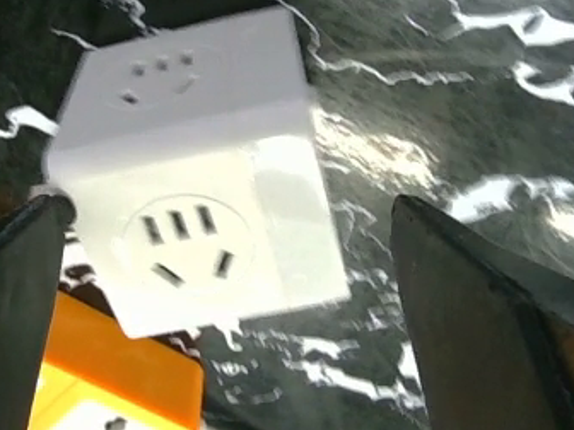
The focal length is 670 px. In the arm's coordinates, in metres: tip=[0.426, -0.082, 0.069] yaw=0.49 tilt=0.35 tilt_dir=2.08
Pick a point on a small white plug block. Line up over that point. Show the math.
Small white plug block: at (183, 157)
Spot straight below the gripper: (226, 211)
Offset right in the image ≈ -0.009 m
Offset up in the image ≈ 0.014 m
Image right, in the arm's axes = (cos(yaw), sin(yaw)) = (cos(0.49), sin(0.49)) = (0.882, 0.471)
Image up, in the arm's axes = (-sin(yaw), cos(yaw)) = (-0.471, 0.882)
Move = offset right × image right + offset up × image up = -0.009 × (0.882, 0.471) + 0.014 × (-0.471, 0.882) = (-0.015, 0.008) m
Target = tip + move = (0.426, -0.082) + (-0.015, 0.008) = (0.411, -0.074) m
Distance to move = √((-0.015)² + 0.008²) = 0.017 m
Lined up already (within 0.02 m)? 0.017 < 0.02, so yes
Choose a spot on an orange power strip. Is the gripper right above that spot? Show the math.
Orange power strip: at (115, 417)
Spot straight below the gripper: (226, 211)
Offset right in the image ≈ -0.042 m
Offset up in the image ≈ -0.113 m
Image right, in the arm's axes = (cos(yaw), sin(yaw)) = (cos(0.49), sin(0.49)) = (0.882, 0.471)
Image up, in the arm's axes = (-sin(yaw), cos(yaw)) = (-0.471, 0.882)
Move = offset right × image right + offset up × image up = -0.042 × (0.882, 0.471) + (-0.113) × (-0.471, 0.882) = (0.016, -0.119) m
Target = tip + move = (0.426, -0.082) + (0.016, -0.119) = (0.442, -0.201) m
Distance to move = √(0.016² + (-0.119)²) = 0.120 m
Lined up (within 0.02 m)? 0.120 ≥ 0.02, so no
